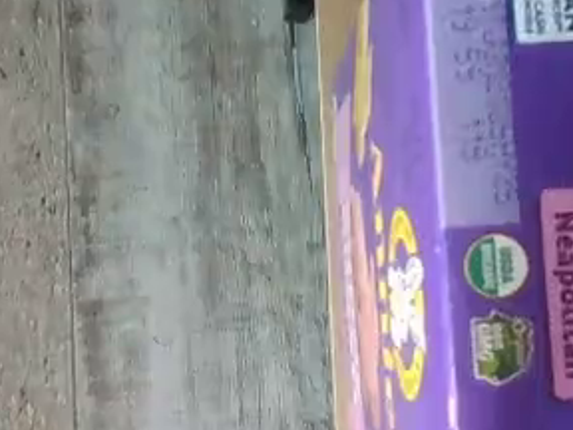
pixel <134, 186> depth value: 45.1 cm
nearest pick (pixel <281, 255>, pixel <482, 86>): pixel <482, 86>
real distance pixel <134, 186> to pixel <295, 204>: 6.1 cm
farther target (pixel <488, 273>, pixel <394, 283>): pixel <394, 283>
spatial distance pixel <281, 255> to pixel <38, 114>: 10.4 cm
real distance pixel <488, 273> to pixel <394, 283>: 4.0 cm
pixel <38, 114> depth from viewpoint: 45.0 cm
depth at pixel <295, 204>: 45.5 cm
